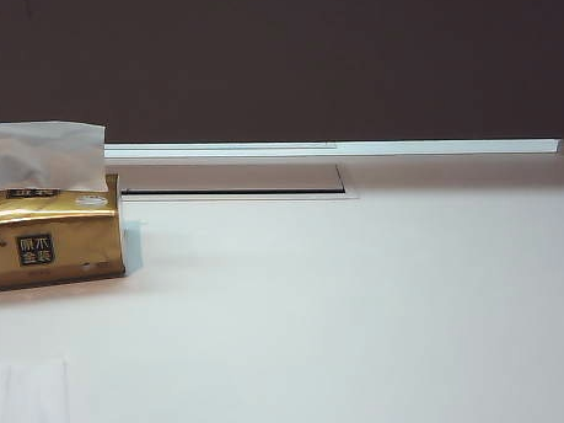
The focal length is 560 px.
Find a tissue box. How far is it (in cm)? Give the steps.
Pixel: (31, 250)
Opposite edges: (25, 190), (37, 284)
Span in pixels = √((37 - 25)² + (284 - 190)²) = 95 px
Real span ≈ 7.8 cm
Distance from the camera = focal length · real span / span in pixels = 560 · 7.8 / 95 = 46.0 cm
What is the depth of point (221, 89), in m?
0.702
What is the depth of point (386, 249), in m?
0.515
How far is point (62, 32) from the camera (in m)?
0.672
